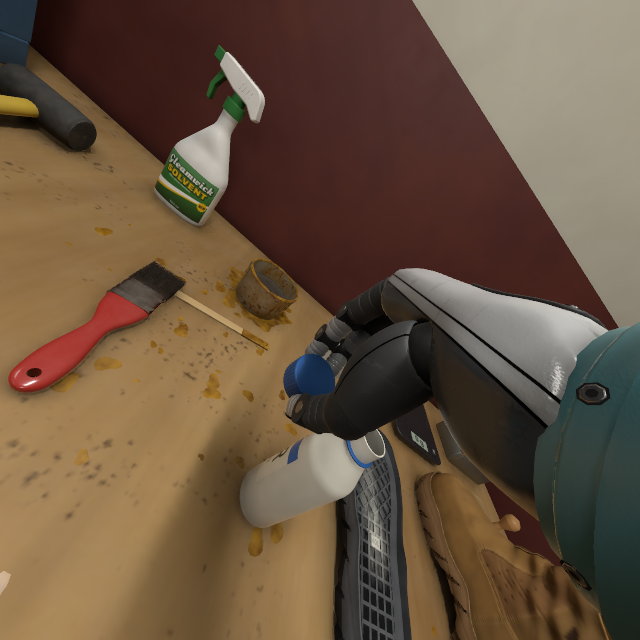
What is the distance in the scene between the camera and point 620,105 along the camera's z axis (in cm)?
46.0

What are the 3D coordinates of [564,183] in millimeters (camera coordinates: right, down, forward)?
(515, -287, 527)

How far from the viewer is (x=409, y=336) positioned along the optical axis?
85 mm

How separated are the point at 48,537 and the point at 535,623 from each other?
523mm

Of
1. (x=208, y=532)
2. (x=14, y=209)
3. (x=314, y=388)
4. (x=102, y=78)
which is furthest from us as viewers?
(x=102, y=78)

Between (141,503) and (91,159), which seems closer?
(141,503)

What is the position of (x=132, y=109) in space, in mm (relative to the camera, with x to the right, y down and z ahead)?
(-406, -456, 543)

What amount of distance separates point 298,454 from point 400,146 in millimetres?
599

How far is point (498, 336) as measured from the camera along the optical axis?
0.196 ft

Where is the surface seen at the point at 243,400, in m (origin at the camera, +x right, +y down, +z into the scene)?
(-0.106, 0.112, 0.349)

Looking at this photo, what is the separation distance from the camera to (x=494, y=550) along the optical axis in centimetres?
37.4

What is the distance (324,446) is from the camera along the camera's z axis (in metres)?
0.221

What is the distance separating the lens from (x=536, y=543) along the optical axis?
2.243 ft

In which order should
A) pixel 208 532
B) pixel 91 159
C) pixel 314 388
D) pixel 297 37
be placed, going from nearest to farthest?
pixel 314 388, pixel 208 532, pixel 91 159, pixel 297 37

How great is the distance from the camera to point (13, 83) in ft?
1.158

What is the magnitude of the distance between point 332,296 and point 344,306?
1.807 ft

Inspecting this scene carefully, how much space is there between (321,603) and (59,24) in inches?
40.69

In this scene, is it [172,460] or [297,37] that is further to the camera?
[297,37]

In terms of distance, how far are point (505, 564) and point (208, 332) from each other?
546mm

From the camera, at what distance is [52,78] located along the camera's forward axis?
0.490 m

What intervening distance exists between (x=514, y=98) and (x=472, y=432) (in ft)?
2.257

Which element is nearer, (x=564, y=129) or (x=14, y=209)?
(x=14, y=209)

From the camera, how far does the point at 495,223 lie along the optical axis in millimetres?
577
